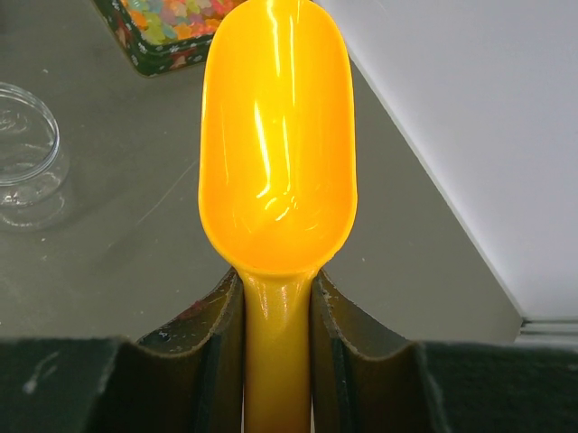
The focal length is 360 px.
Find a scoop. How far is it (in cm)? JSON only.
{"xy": [277, 189], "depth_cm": 13.8}
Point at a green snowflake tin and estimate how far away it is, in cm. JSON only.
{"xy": [165, 35], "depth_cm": 40.5}
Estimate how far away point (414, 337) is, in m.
0.50
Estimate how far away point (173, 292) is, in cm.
35.6
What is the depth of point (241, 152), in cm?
13.8
